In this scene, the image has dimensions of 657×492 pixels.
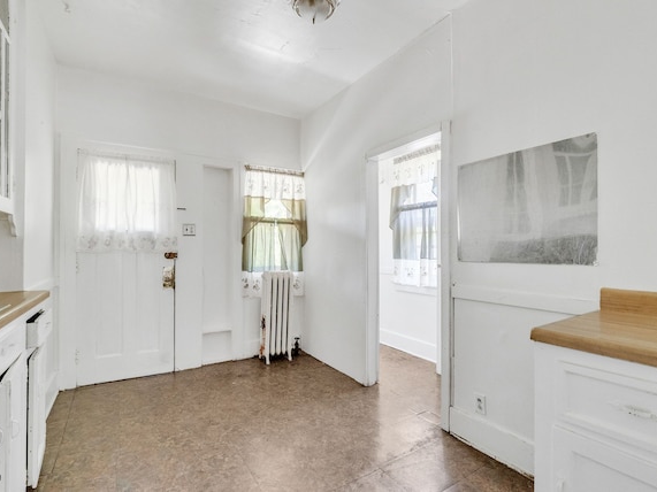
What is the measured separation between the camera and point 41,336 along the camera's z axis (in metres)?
1.68

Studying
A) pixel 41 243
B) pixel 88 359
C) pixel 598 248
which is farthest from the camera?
pixel 88 359

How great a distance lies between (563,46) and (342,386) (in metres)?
2.79

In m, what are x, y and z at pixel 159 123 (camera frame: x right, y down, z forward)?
(-1.65, -1.20, 3.31)

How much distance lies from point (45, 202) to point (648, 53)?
366 centimetres

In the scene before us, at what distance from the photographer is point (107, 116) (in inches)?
122

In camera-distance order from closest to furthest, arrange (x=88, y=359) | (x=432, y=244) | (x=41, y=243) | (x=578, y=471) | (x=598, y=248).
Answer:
(x=578, y=471) < (x=598, y=248) < (x=41, y=243) < (x=88, y=359) < (x=432, y=244)

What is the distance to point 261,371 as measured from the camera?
11.0 feet

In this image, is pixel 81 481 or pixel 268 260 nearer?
pixel 81 481

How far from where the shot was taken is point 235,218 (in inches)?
143

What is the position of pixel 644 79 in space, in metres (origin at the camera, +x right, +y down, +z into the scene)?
(1.31, -0.69, 1.38)

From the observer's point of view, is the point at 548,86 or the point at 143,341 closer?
the point at 548,86

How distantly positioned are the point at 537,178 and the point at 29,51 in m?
3.02

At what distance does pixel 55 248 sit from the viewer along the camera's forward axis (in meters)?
2.88

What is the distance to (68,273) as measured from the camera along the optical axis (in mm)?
2929

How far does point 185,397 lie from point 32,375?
133 cm

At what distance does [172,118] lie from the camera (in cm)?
337

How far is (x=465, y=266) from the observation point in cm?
212

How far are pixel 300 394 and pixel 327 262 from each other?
4.38 ft

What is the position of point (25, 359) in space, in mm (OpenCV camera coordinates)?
(-1358, 509, 1532)

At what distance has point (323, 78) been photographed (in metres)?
3.13

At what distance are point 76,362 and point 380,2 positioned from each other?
12.1 feet

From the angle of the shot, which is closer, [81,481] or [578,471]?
[578,471]
